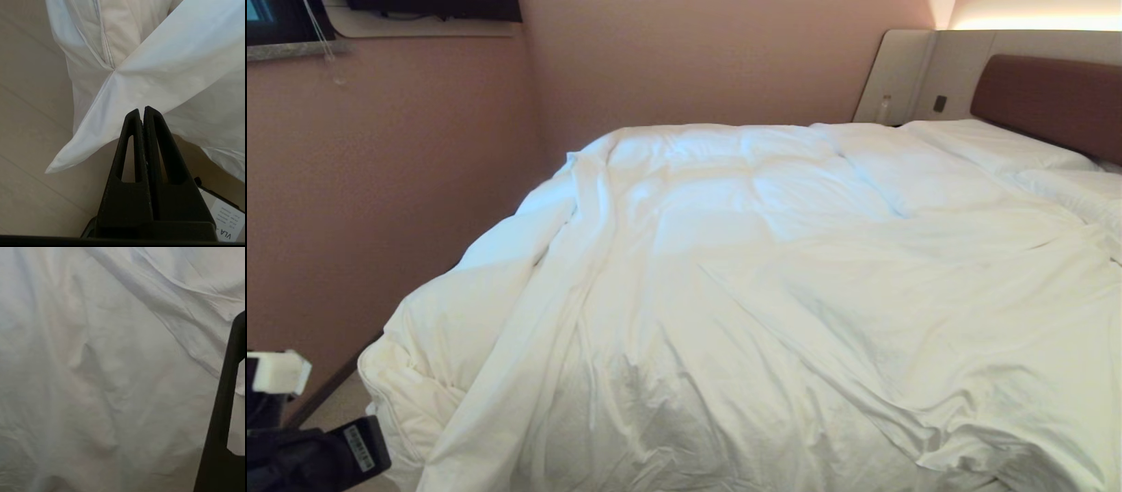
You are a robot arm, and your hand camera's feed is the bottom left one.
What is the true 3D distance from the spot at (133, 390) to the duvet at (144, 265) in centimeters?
11.6 cm
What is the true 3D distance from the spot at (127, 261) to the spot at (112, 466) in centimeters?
21.1 cm
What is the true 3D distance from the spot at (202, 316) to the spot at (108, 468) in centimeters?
20.1 cm
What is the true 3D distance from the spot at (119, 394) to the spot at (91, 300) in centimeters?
9.1 cm
